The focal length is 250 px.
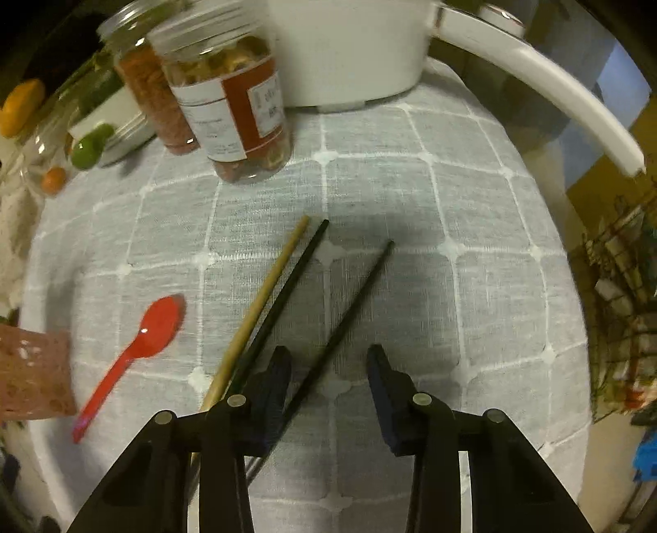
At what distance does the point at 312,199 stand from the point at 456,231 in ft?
0.290

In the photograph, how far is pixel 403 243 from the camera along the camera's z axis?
13.5cm

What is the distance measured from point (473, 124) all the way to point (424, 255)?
15.0cm

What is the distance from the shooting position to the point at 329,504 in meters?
0.098

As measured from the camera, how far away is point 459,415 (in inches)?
2.52

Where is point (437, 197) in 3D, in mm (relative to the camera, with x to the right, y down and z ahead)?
(67, -57, 142)

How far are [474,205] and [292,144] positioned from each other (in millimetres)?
131

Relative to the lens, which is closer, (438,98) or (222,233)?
(222,233)

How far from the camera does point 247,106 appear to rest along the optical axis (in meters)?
0.094

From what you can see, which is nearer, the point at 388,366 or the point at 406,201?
the point at 388,366

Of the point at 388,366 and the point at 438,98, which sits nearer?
the point at 388,366

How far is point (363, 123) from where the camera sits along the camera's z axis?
161mm

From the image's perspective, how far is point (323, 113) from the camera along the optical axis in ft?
0.538

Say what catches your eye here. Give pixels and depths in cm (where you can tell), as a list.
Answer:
- black chopstick [283,296]: 12.7 cm
- long handle [534,82]
- red spoon [136,353]: 11.5 cm
- wooden chopstick [260,299]: 12.6 cm

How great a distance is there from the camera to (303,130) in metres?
0.159

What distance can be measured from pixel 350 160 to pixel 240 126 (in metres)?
0.076

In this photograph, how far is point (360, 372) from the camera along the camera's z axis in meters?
0.118

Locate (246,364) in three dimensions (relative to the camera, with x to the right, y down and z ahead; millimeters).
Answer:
(-42, 38, 118)
